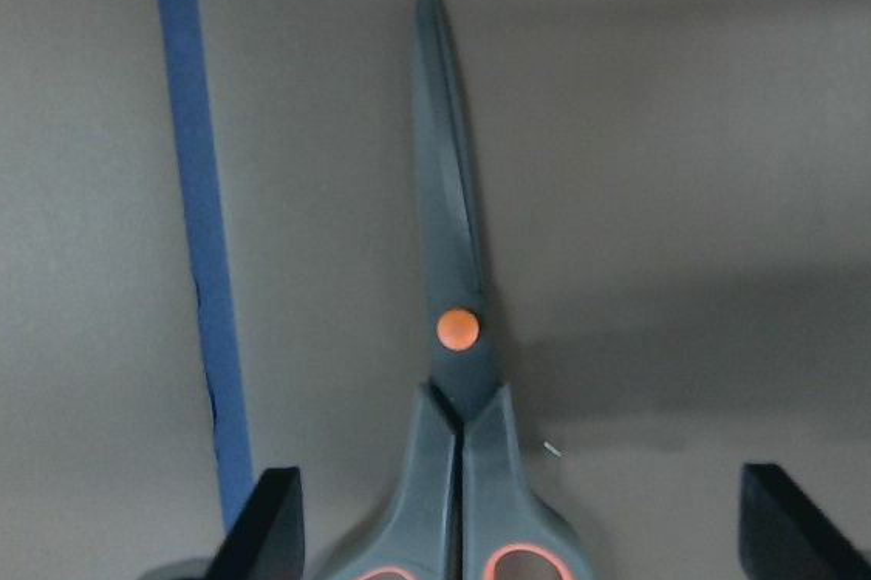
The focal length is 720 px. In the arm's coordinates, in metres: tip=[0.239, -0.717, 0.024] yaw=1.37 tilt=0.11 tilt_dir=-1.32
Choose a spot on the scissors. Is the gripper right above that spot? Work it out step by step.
Scissors: pixel (464, 509)
Where the gripper would land: (517, 447)
Error right in the image ≈ -0.013 m
Error up in the image ≈ -0.016 m
Image right, in the arm's axes = (cos(yaw), sin(yaw)) = (cos(1.37), sin(1.37)) = (0.199, 0.980)
Image up, in the arm's axes = (-sin(yaw), cos(yaw)) = (-0.980, 0.199)
Move = error right × image right + error up × image up = -0.013 × (0.199, 0.980) + (-0.016) × (-0.980, 0.199) = (0.013, -0.016) m
Target = tip + move = (0.239, -0.717) + (0.013, -0.016) = (0.252, -0.733) m
Distance to move = √(0.013² + (-0.016)²) = 0.021 m
Lined up (within 0.02 m)? 0.021 ≥ 0.02, so no
